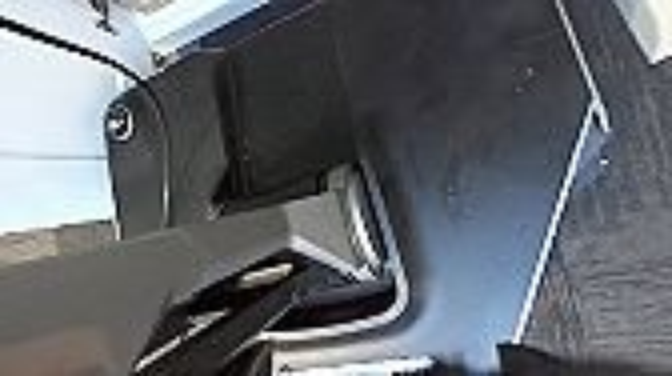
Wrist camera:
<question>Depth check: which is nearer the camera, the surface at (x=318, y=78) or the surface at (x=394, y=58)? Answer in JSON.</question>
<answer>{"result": "surface at (x=394, y=58)"}</answer>
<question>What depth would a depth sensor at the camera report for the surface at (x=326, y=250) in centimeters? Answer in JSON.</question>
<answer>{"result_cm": 28.8}</answer>
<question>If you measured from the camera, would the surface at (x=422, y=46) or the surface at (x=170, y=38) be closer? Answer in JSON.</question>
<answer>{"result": "surface at (x=422, y=46)"}</answer>
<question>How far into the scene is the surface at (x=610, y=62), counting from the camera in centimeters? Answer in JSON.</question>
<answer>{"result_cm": 56.9}</answer>
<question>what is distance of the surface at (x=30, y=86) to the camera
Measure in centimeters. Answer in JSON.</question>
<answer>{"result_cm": 54.6}</answer>
